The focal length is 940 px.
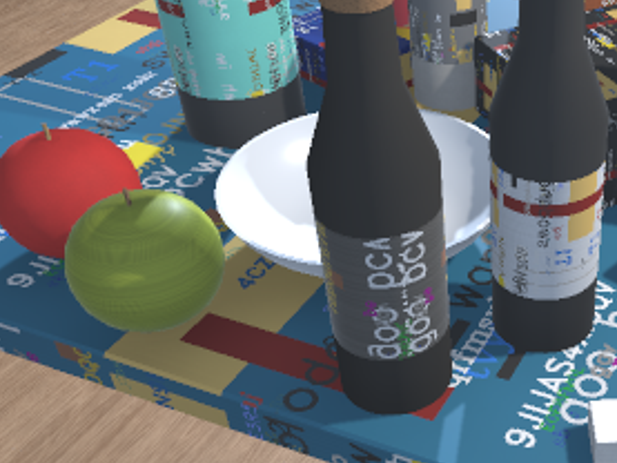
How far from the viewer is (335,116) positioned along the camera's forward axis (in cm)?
41.0

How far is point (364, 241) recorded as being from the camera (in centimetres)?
42.8

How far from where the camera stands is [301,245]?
0.62 meters

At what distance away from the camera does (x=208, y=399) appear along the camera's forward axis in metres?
0.54

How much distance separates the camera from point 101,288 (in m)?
0.53

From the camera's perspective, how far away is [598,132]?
1.434 feet

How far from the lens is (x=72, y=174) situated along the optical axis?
0.60 metres

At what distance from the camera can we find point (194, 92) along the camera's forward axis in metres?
0.71

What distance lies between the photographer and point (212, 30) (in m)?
0.68
